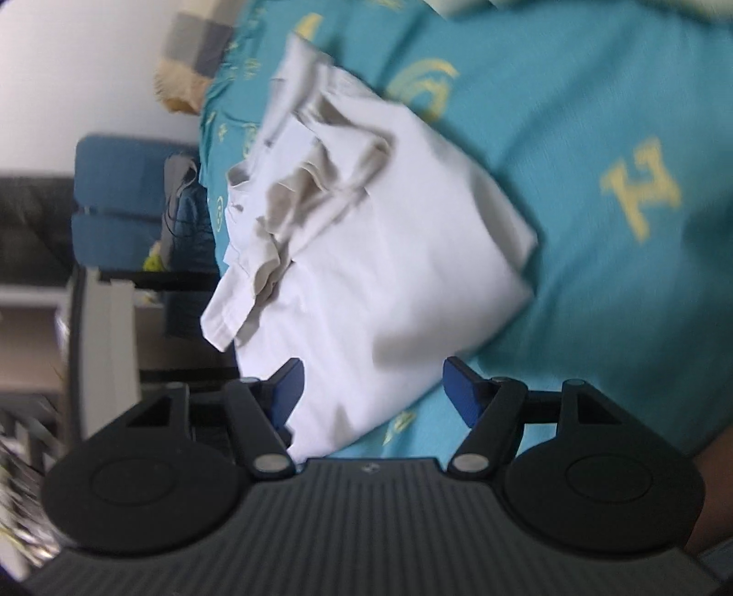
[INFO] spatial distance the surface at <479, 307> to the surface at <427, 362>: 4.4 centimetres.
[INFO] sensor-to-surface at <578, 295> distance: 13.9 centimetres.
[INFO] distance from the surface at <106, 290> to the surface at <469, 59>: 100.7 centimetres.
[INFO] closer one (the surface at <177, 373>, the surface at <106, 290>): The surface at <106, 290>.
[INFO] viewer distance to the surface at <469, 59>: 19.2 centimetres.
